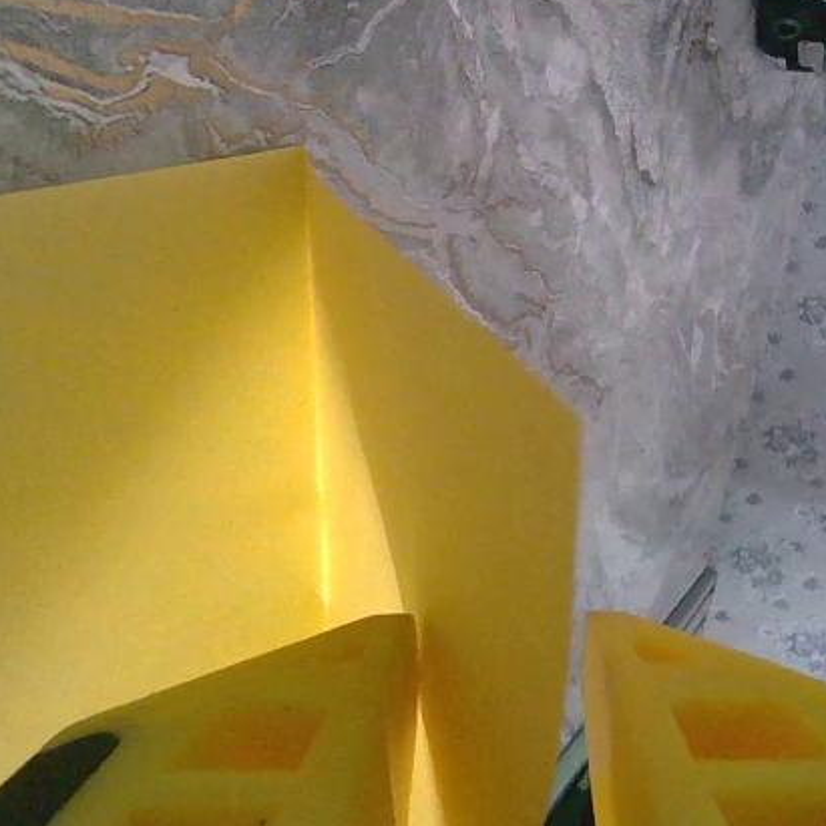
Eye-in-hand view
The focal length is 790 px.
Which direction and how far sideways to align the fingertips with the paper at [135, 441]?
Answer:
Left: 52 mm
